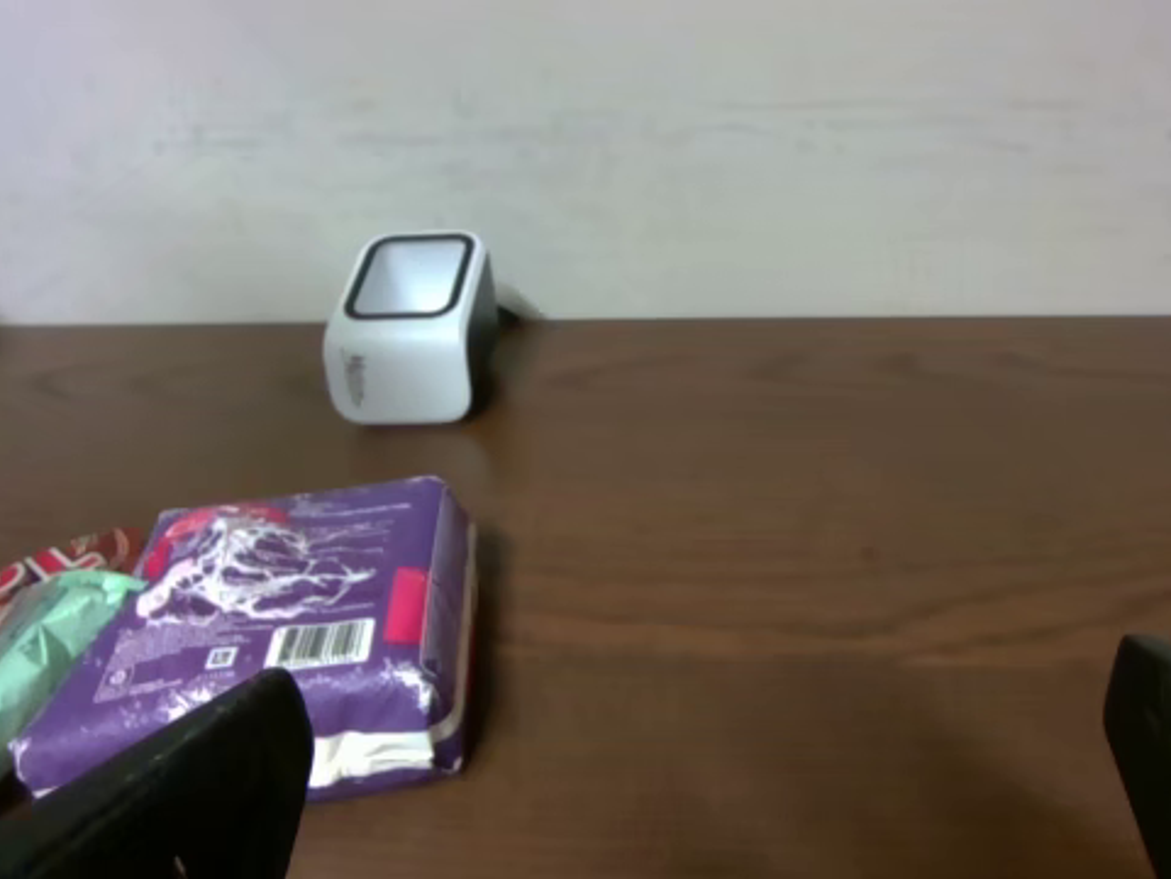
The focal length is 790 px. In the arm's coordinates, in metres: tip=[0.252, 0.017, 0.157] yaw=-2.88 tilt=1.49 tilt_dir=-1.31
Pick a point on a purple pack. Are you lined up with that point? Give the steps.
Purple pack: at (313, 584)
Going straight down, the gripper lands: below the image
Offset right in the image ≈ -0.138 m
Offset up in the image ≈ 0.153 m
Image right, in the arm's axes = (cos(yaw), sin(yaw)) = (cos(-2.88), sin(-2.88)) = (-0.966, -0.259)
Image up, in the arm's axes = (-sin(yaw), cos(yaw)) = (0.259, -0.966)
Move = offset right × image right + offset up × image up = -0.138 × (-0.966, -0.259) + 0.153 × (0.259, -0.966) = (0.173, -0.112) m
Goal = tip + move = (0.252, 0.017) + (0.173, -0.112) = (0.425, -0.095) m
Distance to move = √(0.173² + (-0.112)²) = 0.206 m
Lined up (within 0.02 m)? 0.206 ≥ 0.02, so no
